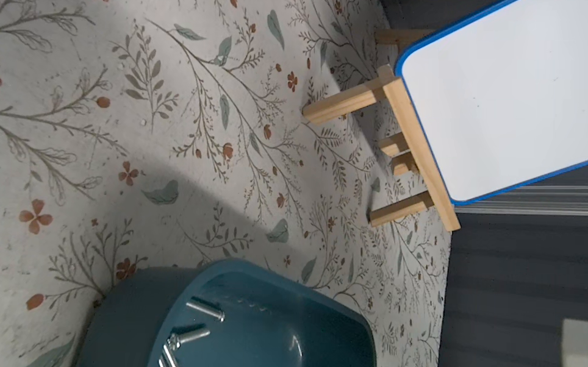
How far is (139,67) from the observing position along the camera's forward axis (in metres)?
0.219

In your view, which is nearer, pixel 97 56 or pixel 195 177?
pixel 97 56

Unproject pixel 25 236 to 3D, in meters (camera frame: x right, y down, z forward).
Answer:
(-0.120, 0.022, 0.165)

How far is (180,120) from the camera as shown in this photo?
24.6 centimetres

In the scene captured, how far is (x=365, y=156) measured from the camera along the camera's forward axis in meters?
0.503

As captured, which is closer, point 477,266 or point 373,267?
point 373,267

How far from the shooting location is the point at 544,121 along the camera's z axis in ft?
1.312

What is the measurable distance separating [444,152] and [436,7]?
275 mm

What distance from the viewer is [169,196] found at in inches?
9.40

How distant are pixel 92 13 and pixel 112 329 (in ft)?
0.479

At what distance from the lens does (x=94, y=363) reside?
0.168m

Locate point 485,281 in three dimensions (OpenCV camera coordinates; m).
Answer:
(0.348, 0.172, 0.857)

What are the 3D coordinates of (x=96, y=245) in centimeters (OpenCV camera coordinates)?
(-10.2, 3.0, 19.5)

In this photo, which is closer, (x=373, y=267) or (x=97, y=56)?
(x=97, y=56)

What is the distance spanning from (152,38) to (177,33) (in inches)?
0.88

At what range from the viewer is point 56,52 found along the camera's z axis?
177 mm

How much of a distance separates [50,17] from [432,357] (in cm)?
73.2

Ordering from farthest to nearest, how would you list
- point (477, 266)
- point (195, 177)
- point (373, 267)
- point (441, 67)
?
point (477, 266) → point (373, 267) → point (441, 67) → point (195, 177)

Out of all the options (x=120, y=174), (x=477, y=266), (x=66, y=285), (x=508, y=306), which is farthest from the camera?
(x=477, y=266)

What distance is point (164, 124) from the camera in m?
0.235

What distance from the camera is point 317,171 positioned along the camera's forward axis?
40.3 centimetres

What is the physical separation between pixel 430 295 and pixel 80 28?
2.224ft

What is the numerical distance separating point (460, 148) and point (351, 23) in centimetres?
17.6
